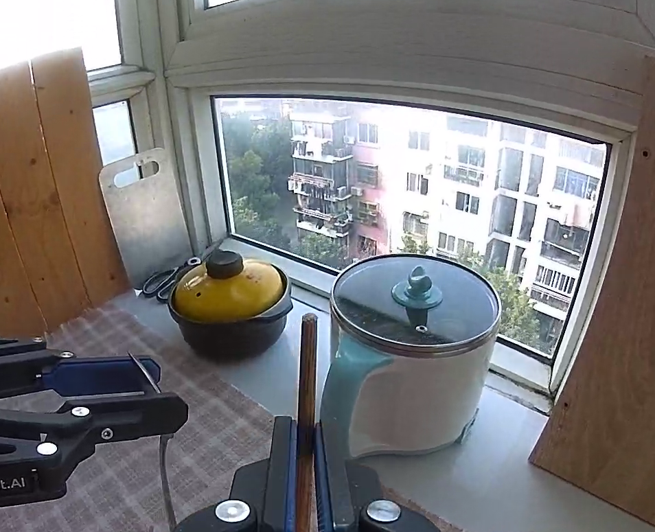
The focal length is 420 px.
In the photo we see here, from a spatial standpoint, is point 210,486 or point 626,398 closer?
point 626,398

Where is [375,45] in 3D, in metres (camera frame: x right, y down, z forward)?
(0.056, -0.242, 0.416)

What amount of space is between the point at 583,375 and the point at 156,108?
0.745m

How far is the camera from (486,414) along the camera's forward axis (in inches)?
17.68

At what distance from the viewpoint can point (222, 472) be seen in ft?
1.255

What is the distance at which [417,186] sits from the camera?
53.9 cm

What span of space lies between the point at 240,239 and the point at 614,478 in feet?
2.413

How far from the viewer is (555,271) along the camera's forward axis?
0.453 metres

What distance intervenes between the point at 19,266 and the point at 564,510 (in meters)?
0.794

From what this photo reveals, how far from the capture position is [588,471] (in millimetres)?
337

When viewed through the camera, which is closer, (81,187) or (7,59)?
(7,59)

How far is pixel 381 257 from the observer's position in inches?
18.42

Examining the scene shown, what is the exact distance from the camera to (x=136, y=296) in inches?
27.35

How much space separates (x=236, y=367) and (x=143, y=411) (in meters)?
0.386

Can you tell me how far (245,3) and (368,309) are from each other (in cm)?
45.9

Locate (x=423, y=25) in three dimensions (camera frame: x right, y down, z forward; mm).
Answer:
(100, -246, 372)

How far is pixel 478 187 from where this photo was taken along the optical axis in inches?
19.07

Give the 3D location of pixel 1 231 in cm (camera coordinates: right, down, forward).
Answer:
(-48.6, -6.9, 49.7)

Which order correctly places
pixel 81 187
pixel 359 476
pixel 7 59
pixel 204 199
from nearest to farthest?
pixel 359 476 → pixel 7 59 → pixel 81 187 → pixel 204 199

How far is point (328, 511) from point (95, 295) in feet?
2.326

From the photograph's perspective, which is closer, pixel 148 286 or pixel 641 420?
pixel 641 420

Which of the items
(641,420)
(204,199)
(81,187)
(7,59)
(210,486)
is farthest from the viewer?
(204,199)

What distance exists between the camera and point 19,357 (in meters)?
0.160
